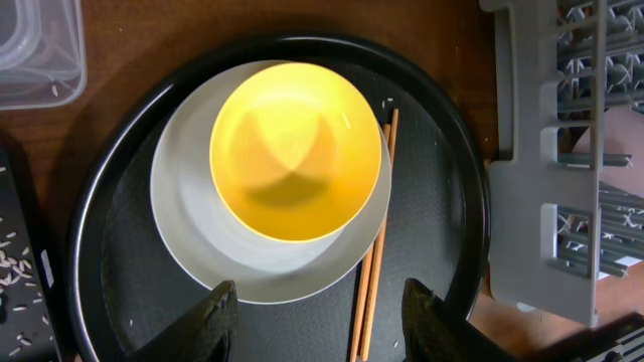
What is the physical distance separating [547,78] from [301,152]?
22.6 centimetres

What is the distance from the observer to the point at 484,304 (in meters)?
0.38

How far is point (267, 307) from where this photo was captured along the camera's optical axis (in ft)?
0.92

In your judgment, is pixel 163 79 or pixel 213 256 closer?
pixel 163 79

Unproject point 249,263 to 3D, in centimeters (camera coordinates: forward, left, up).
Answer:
(26.6, 6.0, -6.7)

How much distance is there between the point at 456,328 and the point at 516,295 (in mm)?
347

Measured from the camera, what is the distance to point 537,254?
0.32 metres

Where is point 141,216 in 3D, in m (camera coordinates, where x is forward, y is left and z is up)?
(0.235, 0.131, -0.025)

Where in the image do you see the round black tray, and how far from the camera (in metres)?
(442, 201), 0.333 metres

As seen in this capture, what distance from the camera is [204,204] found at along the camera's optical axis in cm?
24.6

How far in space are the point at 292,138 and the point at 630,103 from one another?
1.285 feet

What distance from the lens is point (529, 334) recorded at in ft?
1.37

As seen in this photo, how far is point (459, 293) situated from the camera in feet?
1.15

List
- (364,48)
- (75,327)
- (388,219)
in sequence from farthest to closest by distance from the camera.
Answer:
(388,219)
(364,48)
(75,327)

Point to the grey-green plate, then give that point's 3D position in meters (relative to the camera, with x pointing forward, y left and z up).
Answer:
(186, 217), at (0.241, 0.101, -0.026)

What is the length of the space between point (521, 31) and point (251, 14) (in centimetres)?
24.0

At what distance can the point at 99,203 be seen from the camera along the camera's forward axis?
0.707ft

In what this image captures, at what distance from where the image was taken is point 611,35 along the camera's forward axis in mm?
374

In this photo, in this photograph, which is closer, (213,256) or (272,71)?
(272,71)

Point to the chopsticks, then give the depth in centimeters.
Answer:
[374, 262], 30.8 centimeters
